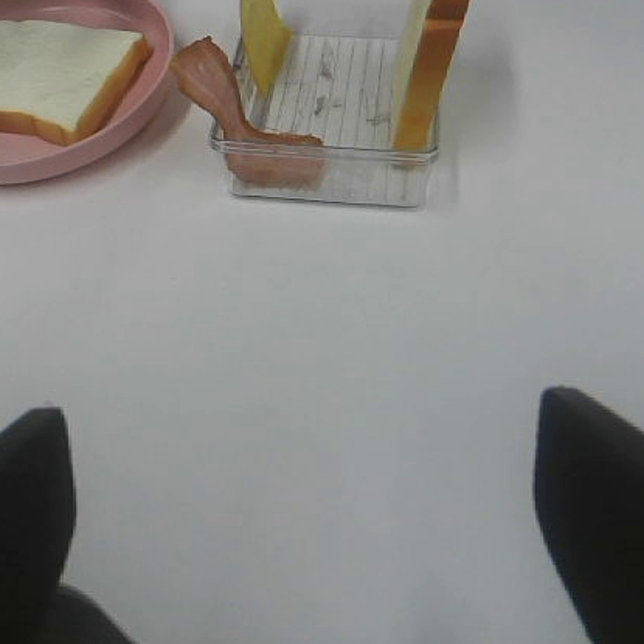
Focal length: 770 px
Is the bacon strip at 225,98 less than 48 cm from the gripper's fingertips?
yes
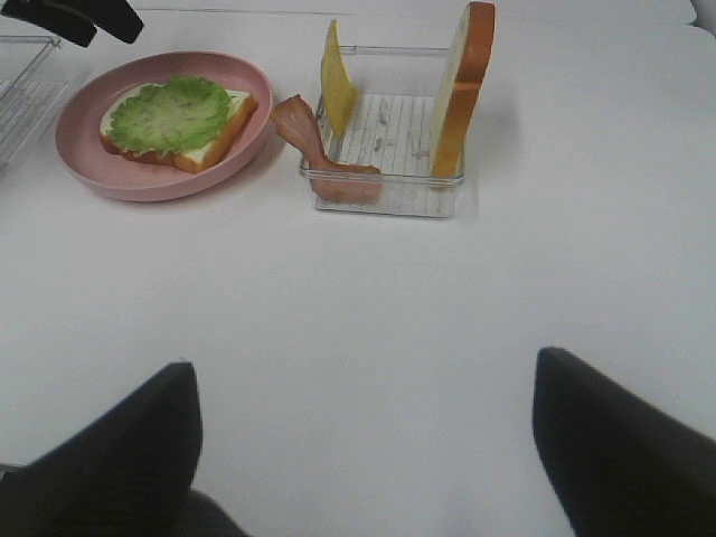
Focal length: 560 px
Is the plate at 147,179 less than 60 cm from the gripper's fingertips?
yes
